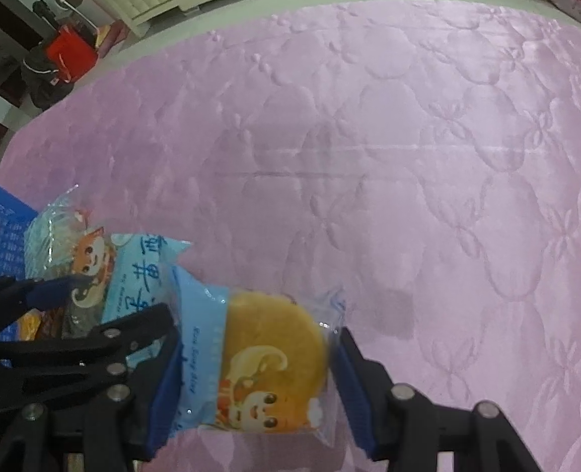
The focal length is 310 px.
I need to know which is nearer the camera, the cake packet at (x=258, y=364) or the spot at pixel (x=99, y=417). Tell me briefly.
The spot at pixel (x=99, y=417), by the look of it.

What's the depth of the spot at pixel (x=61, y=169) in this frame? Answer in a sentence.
Its depth is about 26.0 cm.

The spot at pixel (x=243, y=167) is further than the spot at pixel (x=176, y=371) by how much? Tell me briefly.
9.0 cm farther.

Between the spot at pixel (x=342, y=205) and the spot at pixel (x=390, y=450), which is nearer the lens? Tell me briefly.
Closer: the spot at pixel (x=390, y=450)

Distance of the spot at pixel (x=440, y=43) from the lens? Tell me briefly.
17.0 cm or so.

